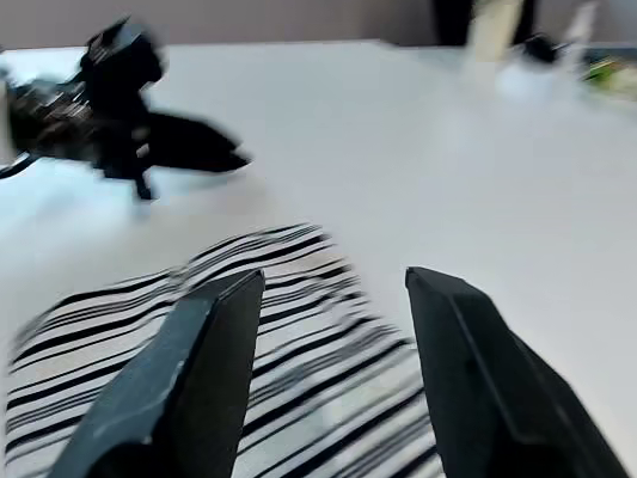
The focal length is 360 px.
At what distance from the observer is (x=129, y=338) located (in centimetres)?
17.3

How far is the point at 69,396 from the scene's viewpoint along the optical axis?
0.495ft

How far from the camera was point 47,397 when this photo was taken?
151 mm

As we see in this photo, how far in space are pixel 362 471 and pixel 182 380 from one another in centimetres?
10.3

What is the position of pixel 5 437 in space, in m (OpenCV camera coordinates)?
(-0.119, 0.076, 0.141)

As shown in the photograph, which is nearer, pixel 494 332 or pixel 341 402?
pixel 494 332

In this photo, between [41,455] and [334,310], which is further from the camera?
[334,310]

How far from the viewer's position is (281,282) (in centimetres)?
20.3

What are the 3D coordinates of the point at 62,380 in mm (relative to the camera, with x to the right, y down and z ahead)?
(-107, 59, 156)

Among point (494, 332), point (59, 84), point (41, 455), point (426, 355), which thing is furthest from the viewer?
point (59, 84)

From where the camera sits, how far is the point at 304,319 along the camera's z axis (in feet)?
0.601

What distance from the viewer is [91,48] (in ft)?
0.833

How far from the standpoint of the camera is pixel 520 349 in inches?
2.33

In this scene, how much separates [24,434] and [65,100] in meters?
0.199

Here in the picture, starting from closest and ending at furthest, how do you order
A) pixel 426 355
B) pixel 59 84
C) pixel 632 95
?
pixel 426 355 < pixel 59 84 < pixel 632 95

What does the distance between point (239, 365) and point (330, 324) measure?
4.08 inches

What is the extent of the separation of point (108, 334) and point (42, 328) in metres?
0.032

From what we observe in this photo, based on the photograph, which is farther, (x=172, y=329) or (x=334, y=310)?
(x=334, y=310)

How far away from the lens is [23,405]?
14.9 centimetres

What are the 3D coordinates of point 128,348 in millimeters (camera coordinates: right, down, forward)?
(-86, 50, 169)

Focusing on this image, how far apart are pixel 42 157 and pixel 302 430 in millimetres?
245

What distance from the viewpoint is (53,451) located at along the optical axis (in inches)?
5.25

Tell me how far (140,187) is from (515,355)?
0.265 meters
